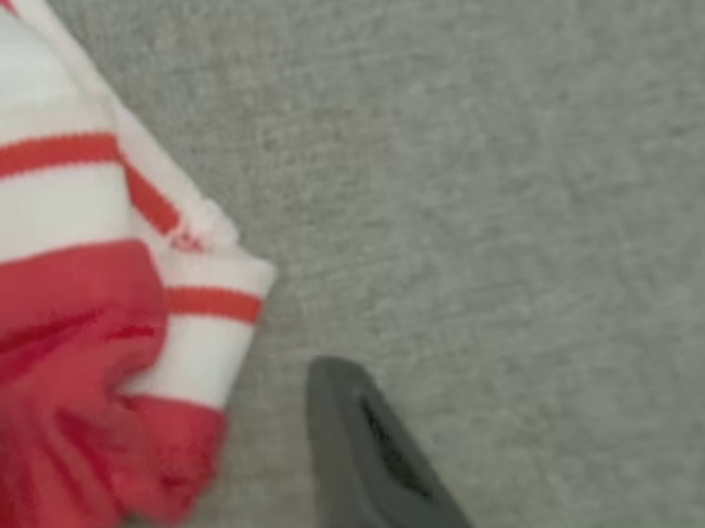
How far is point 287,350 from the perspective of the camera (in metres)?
0.101

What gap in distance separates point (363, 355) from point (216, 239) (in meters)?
0.022

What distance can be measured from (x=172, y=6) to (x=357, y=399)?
0.208 ft

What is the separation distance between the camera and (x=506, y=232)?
0.366 ft

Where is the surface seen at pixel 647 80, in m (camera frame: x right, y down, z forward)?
(0.037, -0.023, 0.124)

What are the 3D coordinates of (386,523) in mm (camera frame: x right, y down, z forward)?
(3, 24, 82)

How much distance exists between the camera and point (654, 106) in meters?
0.122

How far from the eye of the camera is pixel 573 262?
0.111 meters

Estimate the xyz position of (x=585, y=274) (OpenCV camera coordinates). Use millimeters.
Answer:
(26, 1, 110)

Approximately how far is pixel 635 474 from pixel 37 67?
8.4cm

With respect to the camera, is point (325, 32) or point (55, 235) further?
point (325, 32)

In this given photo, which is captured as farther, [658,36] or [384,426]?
[658,36]

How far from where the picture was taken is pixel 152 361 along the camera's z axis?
9.4cm

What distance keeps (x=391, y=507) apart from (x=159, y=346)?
0.030 meters

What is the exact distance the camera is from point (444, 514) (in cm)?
8.4

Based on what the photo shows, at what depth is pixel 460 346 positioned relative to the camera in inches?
4.11

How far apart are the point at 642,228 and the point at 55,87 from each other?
7.3cm

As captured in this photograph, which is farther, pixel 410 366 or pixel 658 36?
pixel 658 36

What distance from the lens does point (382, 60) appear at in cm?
12.1

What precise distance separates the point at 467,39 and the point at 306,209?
0.110ft

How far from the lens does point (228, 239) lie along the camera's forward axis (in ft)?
0.340
